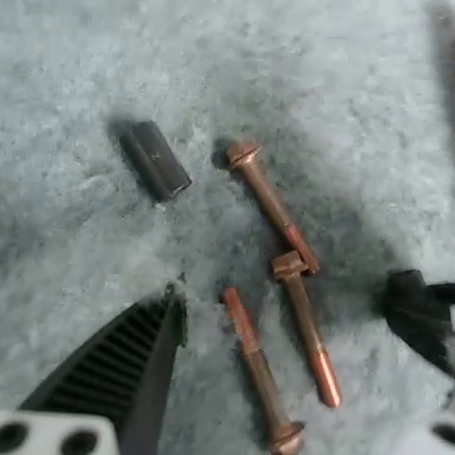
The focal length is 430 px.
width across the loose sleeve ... 1.7 cm.
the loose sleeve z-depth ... 18.3 cm.
